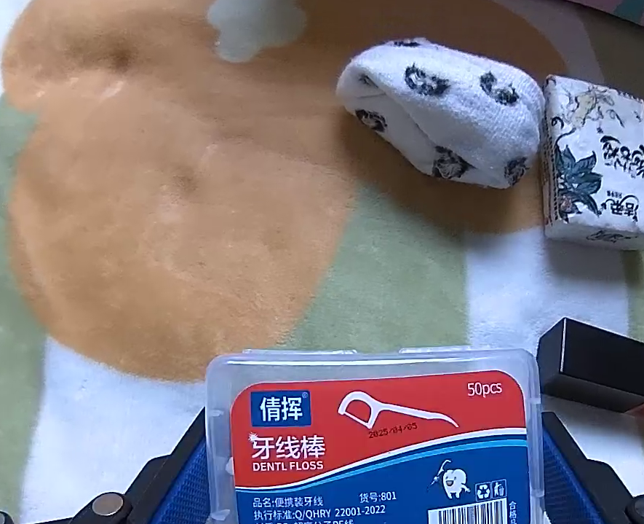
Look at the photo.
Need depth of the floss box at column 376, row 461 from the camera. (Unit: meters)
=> The floss box at column 376, row 461 sits about 0.089 meters away.
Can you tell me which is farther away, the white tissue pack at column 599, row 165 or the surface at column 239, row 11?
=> It's the surface at column 239, row 11.
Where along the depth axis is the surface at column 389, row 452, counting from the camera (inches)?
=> It's about 3.5 inches away.
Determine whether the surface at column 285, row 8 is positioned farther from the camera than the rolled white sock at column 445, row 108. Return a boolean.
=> True
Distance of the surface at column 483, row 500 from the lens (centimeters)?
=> 8.6 centimeters, roughly.
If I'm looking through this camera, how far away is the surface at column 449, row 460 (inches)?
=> Approximately 3.5 inches.
